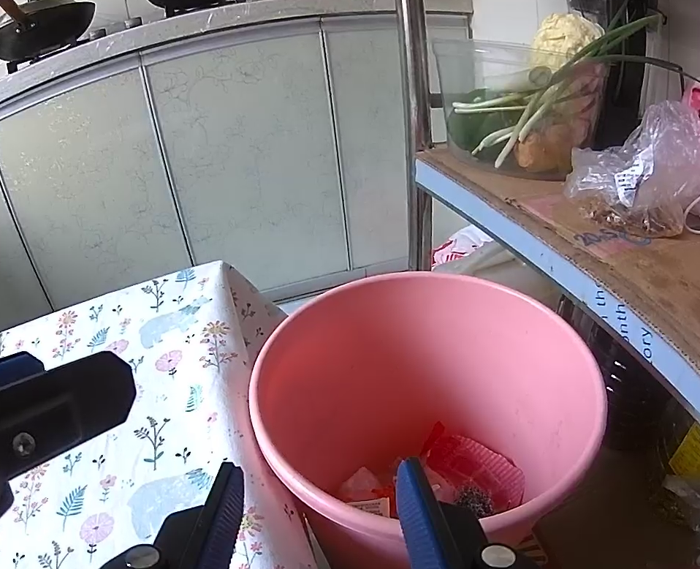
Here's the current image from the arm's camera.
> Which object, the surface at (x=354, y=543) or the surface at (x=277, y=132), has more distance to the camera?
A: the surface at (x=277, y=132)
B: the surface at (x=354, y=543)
A: the surface at (x=277, y=132)
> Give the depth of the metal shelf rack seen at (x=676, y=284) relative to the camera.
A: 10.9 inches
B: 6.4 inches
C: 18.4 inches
A: 10.9 inches
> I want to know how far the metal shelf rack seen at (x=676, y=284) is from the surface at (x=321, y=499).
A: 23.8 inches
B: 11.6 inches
B: 11.6 inches
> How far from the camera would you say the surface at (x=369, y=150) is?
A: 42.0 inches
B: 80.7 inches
A: 42.0 inches
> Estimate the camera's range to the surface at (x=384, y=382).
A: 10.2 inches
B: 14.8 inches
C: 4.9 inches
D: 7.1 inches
B: 14.8 inches
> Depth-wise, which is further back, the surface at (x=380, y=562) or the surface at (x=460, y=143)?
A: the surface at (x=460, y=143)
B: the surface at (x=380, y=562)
A: the surface at (x=460, y=143)
